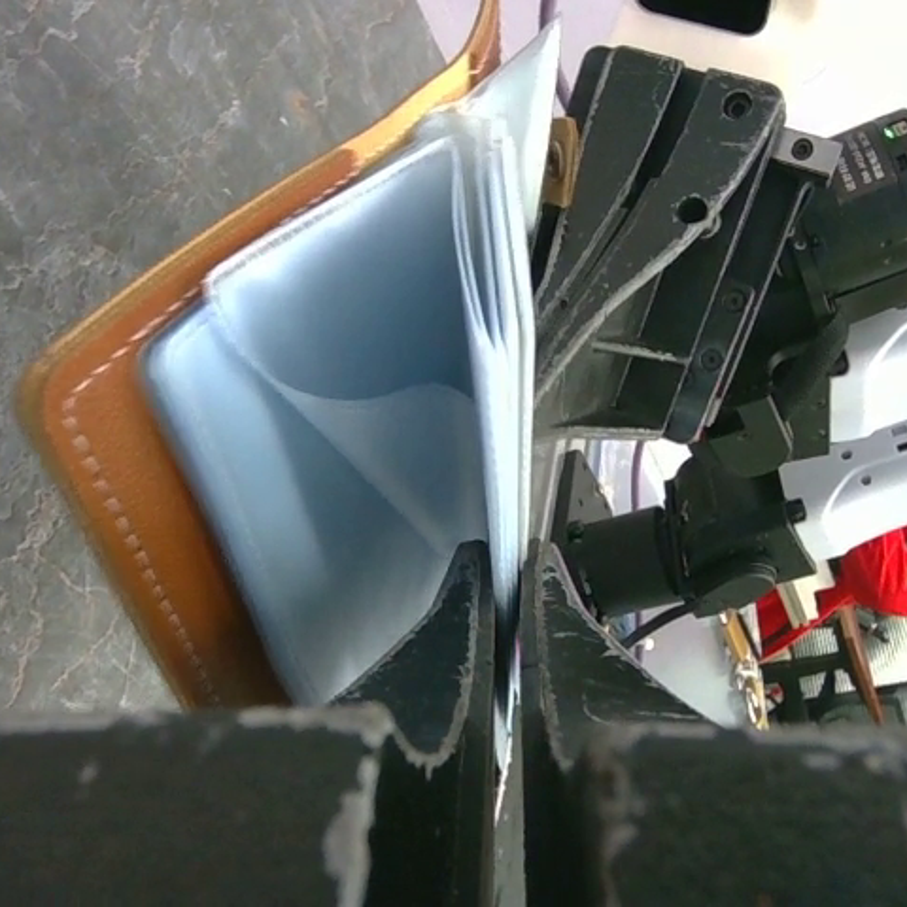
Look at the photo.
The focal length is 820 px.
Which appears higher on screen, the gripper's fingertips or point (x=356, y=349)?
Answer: point (x=356, y=349)
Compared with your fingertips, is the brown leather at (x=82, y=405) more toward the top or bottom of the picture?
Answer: top
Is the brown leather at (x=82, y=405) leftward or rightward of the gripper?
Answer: left
